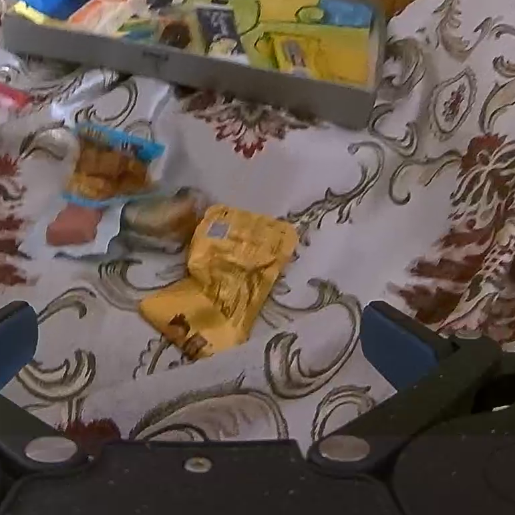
Ignore everything else; how wide is the long yellow packet @ <239, 250>, in cm?
5.3 cm
Estimate how far from the lens the long yellow packet @ <239, 250> is. Use cm.
29.1 cm
